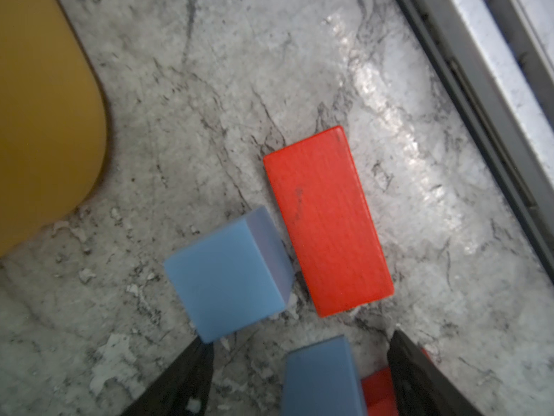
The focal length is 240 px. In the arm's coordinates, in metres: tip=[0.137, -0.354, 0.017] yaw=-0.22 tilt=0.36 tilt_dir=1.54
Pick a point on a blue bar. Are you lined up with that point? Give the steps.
Blue bar: pixel (320, 377)
Where the gripper would land: (297, 333)
Error right in the image ≈ 0.010 m
Error up in the image ≈ -0.007 m
Image right, in the arm's axes = (cos(yaw), sin(yaw)) = (cos(-0.22), sin(-0.22)) = (0.976, -0.218)
Image up, in the arm's axes = (-sin(yaw), cos(yaw)) = (0.218, 0.976)
Move = error right × image right + error up × image up = 0.010 × (0.976, -0.218) + (-0.007) × (0.218, 0.976) = (0.008, -0.009) m
New position = tip + move = (0.137, -0.354) + (0.008, -0.009) = (0.145, -0.363) m
Length of the move = √(0.008² + (-0.009)²) = 0.012 m
Lined up (within 0.02 m)? 0.012 < 0.02, so yes
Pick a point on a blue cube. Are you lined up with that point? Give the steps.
Blue cube: pixel (230, 278)
Where the gripper would land: (297, 333)
Error right in the image ≈ -0.018 m
Error up in the image ≈ 0.033 m
Image right, in the arm's axes = (cos(yaw), sin(yaw)) = (cos(-0.22), sin(-0.22)) = (0.976, -0.218)
Image up, in the arm's axes = (-sin(yaw), cos(yaw)) = (0.218, 0.976)
Move = error right × image right + error up × image up = -0.018 × (0.976, -0.218) + 0.033 × (0.218, 0.976) = (-0.010, 0.036) m
New position = tip + move = (0.137, -0.354) + (-0.010, 0.036) = (0.127, -0.318) m
Length of the move = √((-0.010)² + 0.036²) = 0.037 m
Lined up (within 0.02 m)? 0.037 ≥ 0.02, so no
